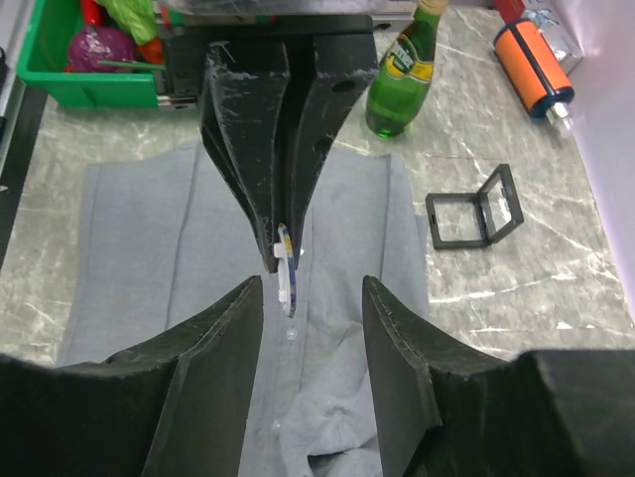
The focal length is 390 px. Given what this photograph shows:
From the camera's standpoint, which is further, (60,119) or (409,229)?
(60,119)

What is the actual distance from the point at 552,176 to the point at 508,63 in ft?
0.577

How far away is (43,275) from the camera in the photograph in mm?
405

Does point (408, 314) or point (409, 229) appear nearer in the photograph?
point (408, 314)

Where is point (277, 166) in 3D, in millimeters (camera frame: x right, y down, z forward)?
(-19, -28, 155)

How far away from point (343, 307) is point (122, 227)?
25.6 cm

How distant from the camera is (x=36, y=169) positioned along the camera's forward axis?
446mm

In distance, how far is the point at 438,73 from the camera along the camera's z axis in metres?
0.564

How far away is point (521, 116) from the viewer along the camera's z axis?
552 millimetres

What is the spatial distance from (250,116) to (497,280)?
412 millimetres

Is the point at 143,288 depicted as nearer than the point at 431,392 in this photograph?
No

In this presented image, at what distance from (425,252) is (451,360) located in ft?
1.306

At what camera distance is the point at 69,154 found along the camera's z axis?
457mm

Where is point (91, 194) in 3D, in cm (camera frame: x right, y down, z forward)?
(-26.3, -4.7, 43.8)

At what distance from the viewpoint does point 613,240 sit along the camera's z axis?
0.492m

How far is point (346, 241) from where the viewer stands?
1.465 feet

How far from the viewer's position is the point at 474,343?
0.428m

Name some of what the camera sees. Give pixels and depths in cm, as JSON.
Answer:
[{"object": "green bottle", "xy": [402, 84], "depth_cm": 42.9}]
